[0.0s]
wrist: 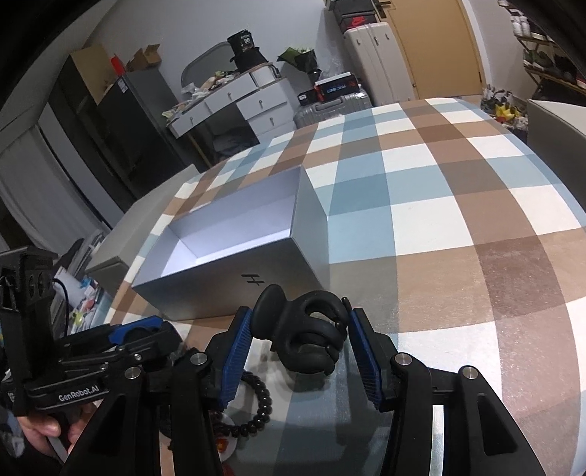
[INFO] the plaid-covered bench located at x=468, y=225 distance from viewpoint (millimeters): 151
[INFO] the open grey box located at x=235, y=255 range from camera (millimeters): 143
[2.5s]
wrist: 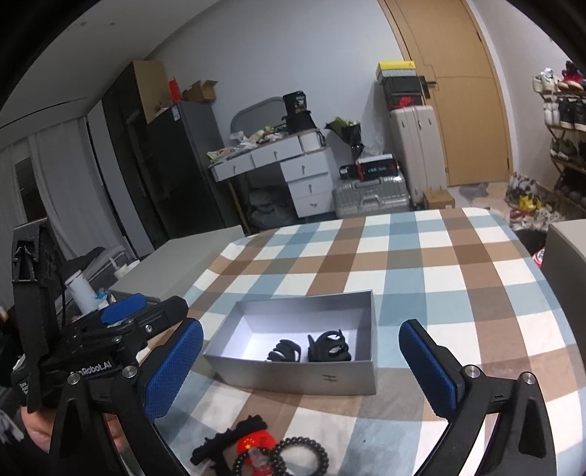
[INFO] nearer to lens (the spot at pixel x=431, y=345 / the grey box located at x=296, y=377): spot at pixel x=431, y=345
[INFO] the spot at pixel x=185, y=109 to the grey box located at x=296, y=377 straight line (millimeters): 2199
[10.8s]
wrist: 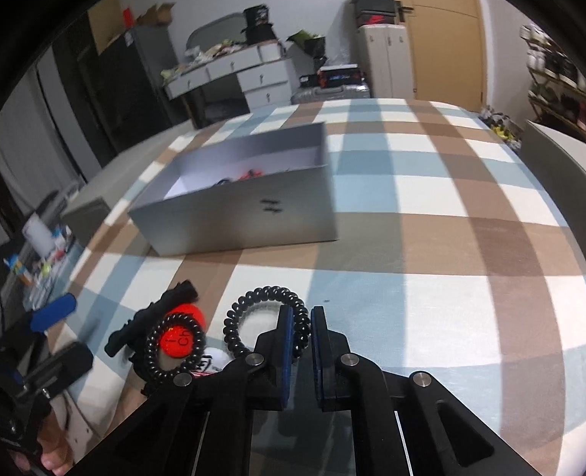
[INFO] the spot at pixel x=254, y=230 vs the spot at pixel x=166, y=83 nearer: spot at pixel x=254, y=230
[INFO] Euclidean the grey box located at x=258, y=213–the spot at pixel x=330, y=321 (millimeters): 89
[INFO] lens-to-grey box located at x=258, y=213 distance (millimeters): 168
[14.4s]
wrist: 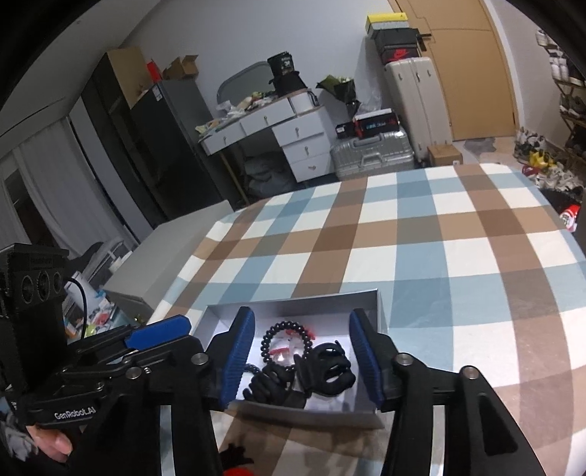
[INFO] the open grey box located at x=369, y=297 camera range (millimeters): 174
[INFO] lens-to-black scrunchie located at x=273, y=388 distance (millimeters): 155
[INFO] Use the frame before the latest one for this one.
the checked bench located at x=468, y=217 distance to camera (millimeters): 161
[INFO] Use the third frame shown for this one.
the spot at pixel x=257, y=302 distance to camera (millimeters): 155
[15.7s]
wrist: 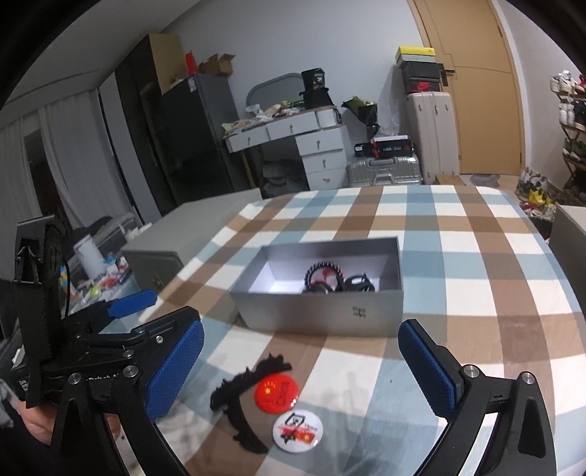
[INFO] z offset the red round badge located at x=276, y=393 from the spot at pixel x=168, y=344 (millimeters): 105
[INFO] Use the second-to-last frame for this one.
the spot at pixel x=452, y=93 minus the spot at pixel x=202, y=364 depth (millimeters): 1253
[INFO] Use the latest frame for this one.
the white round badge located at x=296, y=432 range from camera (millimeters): 143
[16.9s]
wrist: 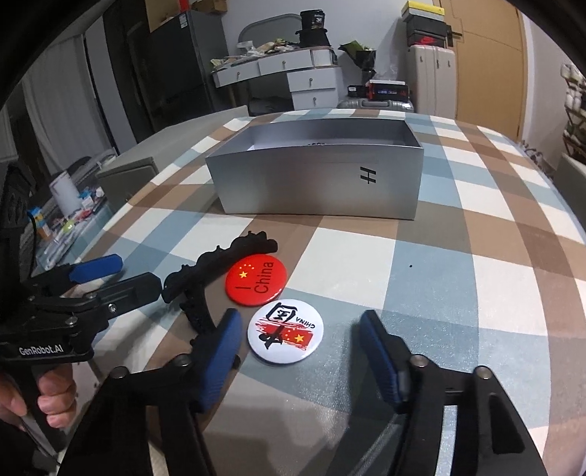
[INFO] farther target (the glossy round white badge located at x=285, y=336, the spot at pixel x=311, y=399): glossy round white badge located at x=285, y=336
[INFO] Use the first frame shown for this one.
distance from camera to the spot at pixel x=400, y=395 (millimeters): 56
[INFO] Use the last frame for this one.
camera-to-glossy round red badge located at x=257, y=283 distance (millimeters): 150
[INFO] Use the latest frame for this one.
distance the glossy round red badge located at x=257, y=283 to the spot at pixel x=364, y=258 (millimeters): 76
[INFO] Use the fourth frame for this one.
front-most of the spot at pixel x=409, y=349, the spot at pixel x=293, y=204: spot at pixel x=409, y=349
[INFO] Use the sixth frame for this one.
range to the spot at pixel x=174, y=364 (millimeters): 69
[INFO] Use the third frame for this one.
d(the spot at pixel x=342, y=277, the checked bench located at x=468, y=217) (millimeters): 126
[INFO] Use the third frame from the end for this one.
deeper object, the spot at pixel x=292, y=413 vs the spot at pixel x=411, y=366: spot at pixel x=292, y=413
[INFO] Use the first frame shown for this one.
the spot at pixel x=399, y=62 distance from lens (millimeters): 1050
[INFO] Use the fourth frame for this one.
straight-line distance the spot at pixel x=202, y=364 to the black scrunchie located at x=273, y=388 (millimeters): 114
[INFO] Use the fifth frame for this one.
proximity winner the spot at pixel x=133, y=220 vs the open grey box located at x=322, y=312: open grey box located at x=322, y=312
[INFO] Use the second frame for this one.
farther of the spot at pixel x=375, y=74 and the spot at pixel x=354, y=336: spot at pixel x=375, y=74
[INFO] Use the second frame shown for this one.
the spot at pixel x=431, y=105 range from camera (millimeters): 1523
